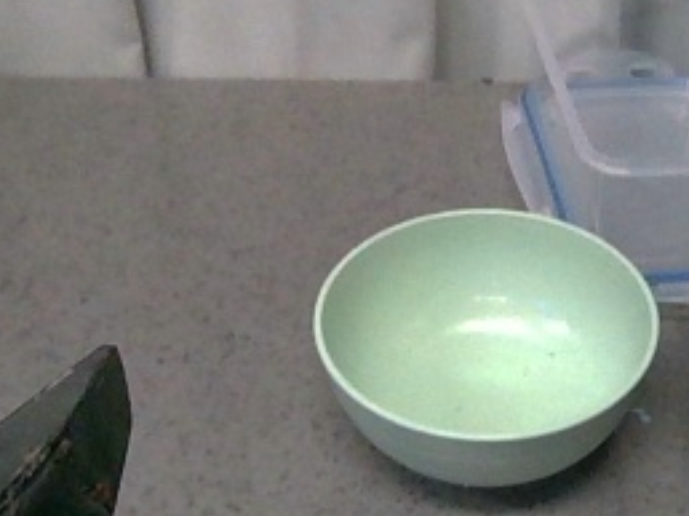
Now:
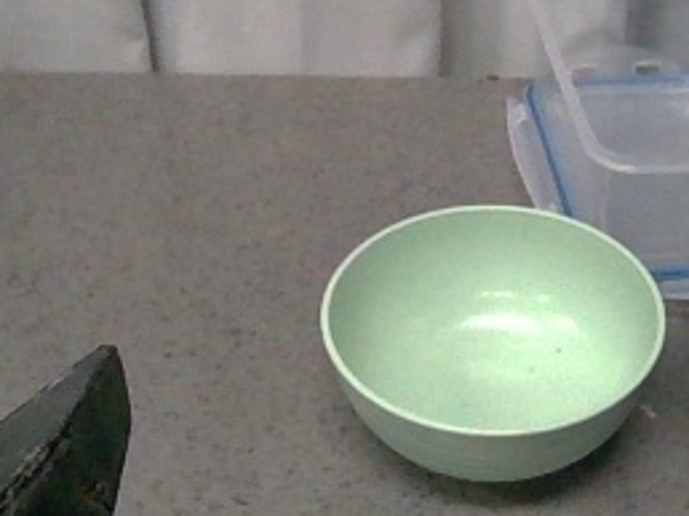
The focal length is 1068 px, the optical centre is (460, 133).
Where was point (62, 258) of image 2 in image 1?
[56, 263]
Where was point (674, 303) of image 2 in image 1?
[667, 306]
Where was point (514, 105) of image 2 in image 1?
[508, 108]
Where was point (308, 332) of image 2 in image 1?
[301, 337]
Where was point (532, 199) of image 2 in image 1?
[526, 202]
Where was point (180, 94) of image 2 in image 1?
[174, 99]
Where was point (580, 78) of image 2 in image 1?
[575, 81]
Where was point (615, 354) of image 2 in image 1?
[609, 357]
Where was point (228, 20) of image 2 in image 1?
[222, 24]
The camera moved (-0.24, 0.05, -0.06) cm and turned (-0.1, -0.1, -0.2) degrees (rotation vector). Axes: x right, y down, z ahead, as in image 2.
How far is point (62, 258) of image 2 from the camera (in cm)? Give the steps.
Match in image 1: (56, 263)
Lens distortion: small
With the camera's turn undone = (56, 263) rotated by (0.1, 0.1, 0.2) degrees = (58, 260)
Disparity in x = 58 - 62 = -4 px, too small to triangulate
Depth ≈ 54.6 cm
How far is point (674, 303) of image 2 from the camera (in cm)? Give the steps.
Match in image 1: (667, 306)
Lens distortion: small
With the camera's turn undone = (667, 306) rotated by (0.1, 0.1, 0.2) degrees = (668, 305)
Disparity in x = 668 - 674 = -6 px, too small to triangulate
Depth ≈ 51.0 cm
